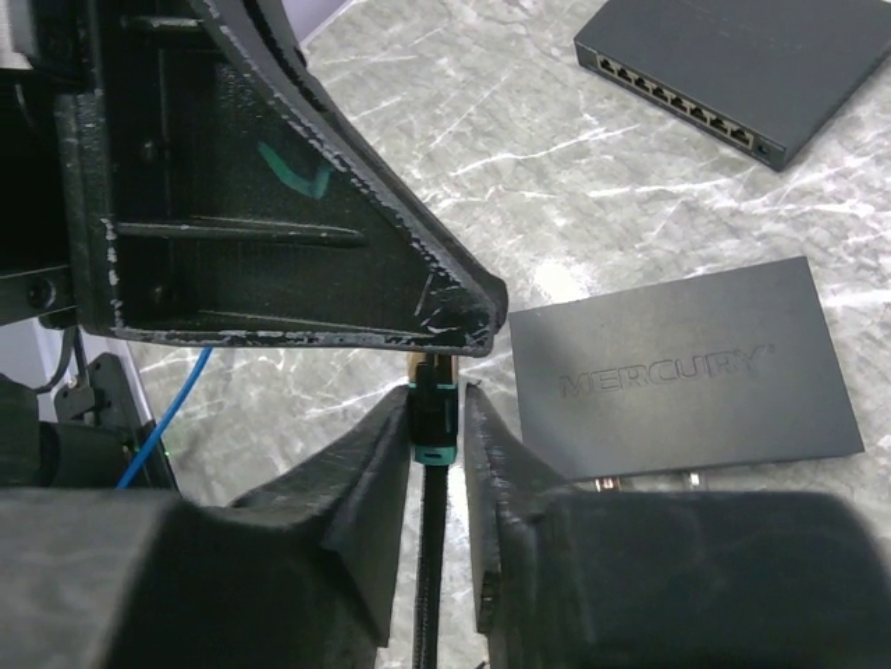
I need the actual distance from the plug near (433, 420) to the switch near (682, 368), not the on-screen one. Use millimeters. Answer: 192 mm
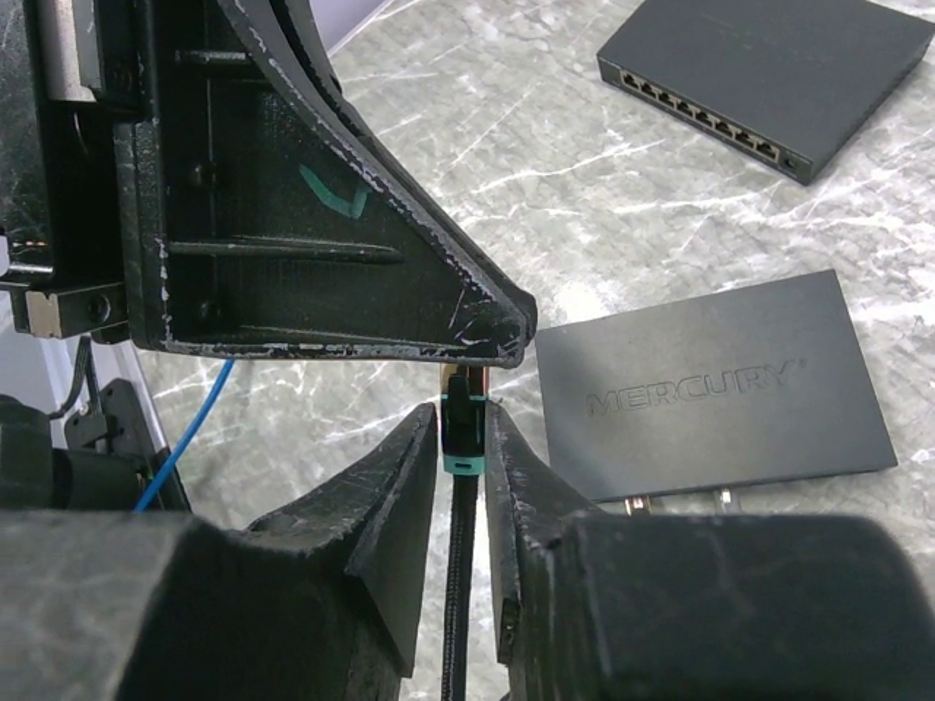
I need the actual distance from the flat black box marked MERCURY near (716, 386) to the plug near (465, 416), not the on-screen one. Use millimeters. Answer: 194 mm
